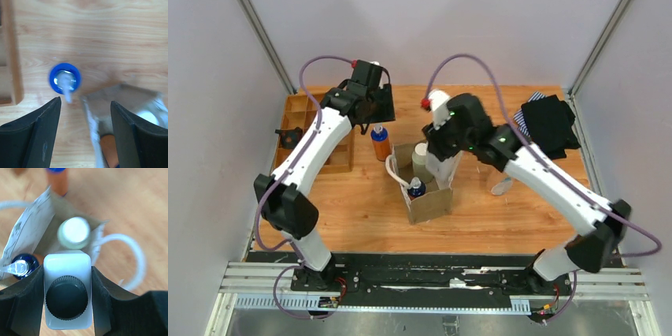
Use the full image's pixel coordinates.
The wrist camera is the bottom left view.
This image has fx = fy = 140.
Between the cream-capped bottle near (74, 232) and the black cap near (67, 297), the lens is nearest to the black cap.
To grasp the black cap near (67, 297), the gripper must open about 0.034 m.
